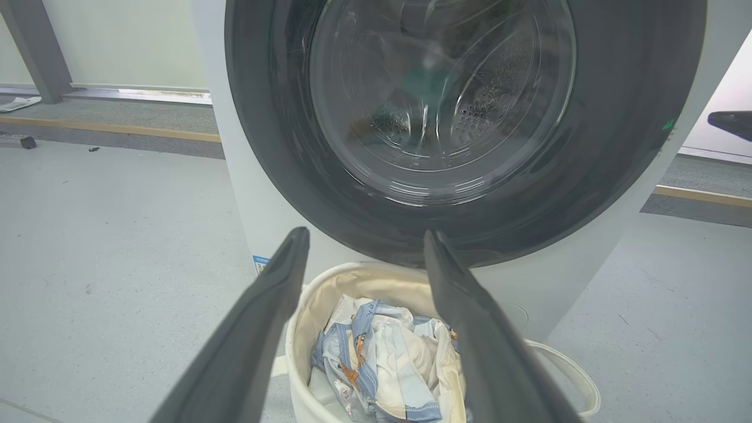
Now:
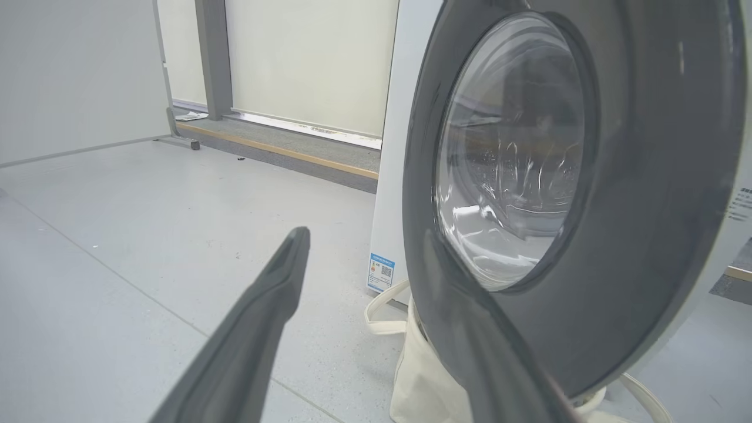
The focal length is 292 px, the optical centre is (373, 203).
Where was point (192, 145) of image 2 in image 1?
[24, 143]
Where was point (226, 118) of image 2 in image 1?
[67, 99]
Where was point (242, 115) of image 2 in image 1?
[87, 91]
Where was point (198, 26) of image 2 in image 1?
out of view
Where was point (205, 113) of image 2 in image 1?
[38, 96]
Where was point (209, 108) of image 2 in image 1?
[40, 90]
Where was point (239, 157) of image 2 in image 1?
[92, 147]
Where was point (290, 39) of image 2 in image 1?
out of view
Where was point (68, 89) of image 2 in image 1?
out of view
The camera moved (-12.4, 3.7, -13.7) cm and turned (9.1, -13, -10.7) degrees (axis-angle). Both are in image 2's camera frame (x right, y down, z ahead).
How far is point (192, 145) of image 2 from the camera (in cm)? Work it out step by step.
Match in image 1: (24, 143)
Lens distortion: too large to triangulate
Estimated depth ≈ 174.9 cm
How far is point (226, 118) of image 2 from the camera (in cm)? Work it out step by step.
Match in image 1: (67, 99)
Lens distortion: too large to triangulate
Estimated depth ≈ 204.2 cm
